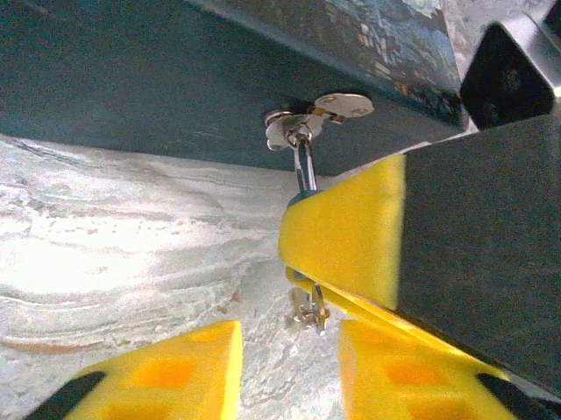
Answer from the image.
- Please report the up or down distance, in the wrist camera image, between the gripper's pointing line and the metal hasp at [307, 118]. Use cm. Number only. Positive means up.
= +5.2
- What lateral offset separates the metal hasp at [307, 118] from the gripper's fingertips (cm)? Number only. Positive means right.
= +0.5
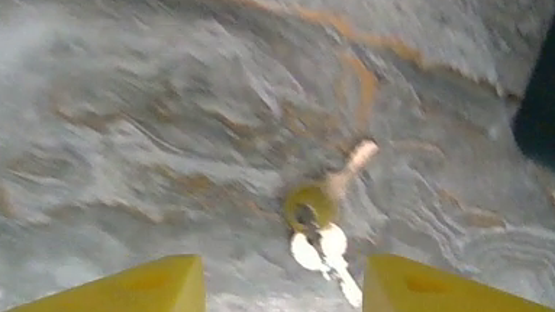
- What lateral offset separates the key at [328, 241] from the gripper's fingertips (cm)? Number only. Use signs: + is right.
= +1.2
